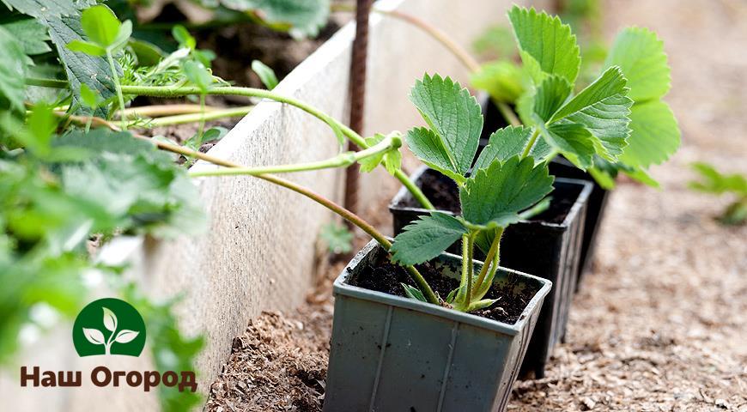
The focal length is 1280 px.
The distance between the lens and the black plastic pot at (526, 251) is 28.2 in.
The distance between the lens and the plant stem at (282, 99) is 25.2 in.
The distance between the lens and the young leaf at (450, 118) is 24.7 in.
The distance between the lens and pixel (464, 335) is 23.2 in.
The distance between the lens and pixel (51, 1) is 25.2 in.
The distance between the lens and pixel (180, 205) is 21.0 in.
